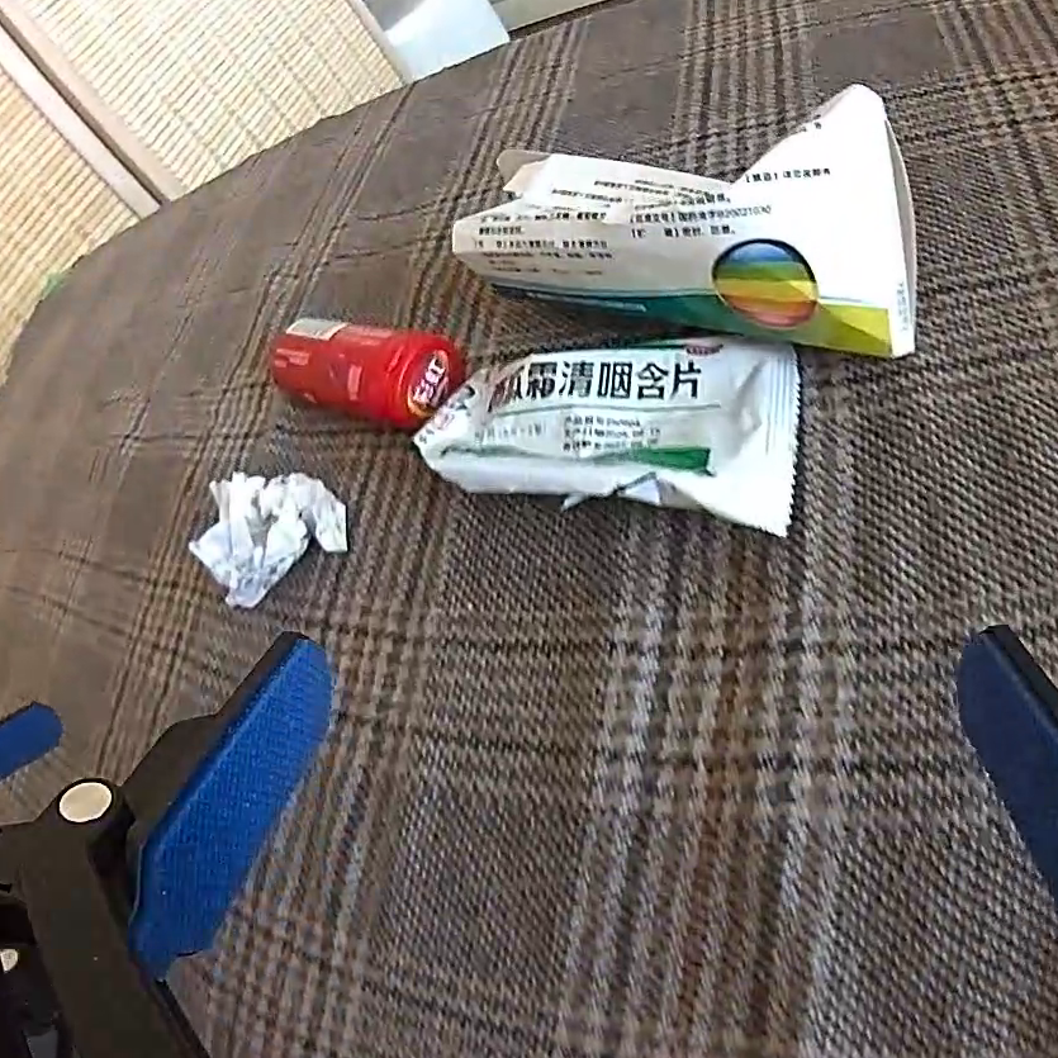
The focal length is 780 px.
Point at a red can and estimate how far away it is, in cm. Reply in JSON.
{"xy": [388, 376], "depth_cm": 25.5}
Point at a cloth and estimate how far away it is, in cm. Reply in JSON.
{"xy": [641, 909], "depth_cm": 15.6}
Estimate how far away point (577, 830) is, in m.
0.17
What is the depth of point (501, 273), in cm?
24.5
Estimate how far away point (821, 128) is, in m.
0.18
